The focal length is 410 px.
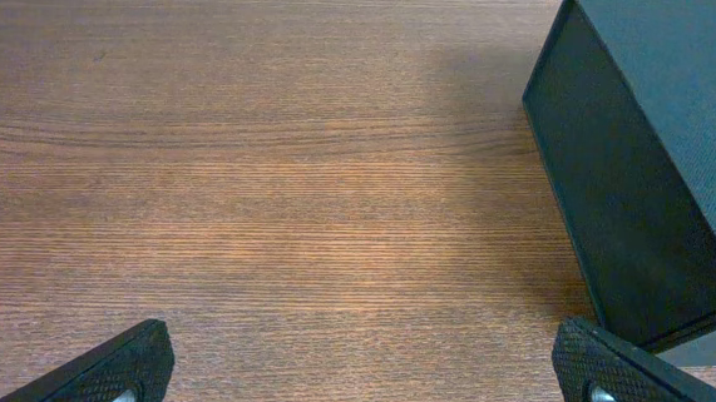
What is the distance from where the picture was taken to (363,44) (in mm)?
328

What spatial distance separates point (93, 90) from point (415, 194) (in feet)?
0.812

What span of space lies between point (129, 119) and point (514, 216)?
0.264m

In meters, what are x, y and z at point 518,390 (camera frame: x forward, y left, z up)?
(0.189, -0.075, -0.088)

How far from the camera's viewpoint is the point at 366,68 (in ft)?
1.025

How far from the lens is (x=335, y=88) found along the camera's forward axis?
30.0 cm

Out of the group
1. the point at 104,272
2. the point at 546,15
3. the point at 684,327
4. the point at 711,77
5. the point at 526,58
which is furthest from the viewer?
the point at 546,15

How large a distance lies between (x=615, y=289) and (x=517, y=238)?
55 millimetres

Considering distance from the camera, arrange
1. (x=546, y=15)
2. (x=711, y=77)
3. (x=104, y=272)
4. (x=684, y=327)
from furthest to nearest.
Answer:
(x=546, y=15), (x=104, y=272), (x=711, y=77), (x=684, y=327)

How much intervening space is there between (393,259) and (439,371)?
0.201 ft

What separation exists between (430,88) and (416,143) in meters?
0.056

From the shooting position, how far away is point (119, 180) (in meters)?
0.255

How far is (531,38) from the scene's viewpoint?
1.094 ft

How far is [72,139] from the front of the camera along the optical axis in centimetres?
27.4

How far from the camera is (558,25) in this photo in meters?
0.231

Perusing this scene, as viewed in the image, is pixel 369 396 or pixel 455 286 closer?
pixel 369 396

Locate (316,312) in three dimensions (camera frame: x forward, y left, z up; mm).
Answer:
(210, 21, -57)

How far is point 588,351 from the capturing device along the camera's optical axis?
8.1 cm

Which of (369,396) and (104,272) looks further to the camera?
(104,272)

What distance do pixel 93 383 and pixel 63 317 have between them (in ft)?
0.575

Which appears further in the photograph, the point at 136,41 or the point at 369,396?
the point at 136,41

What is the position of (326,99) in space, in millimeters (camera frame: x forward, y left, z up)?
(293, 23, 73)

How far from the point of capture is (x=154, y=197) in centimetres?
24.8
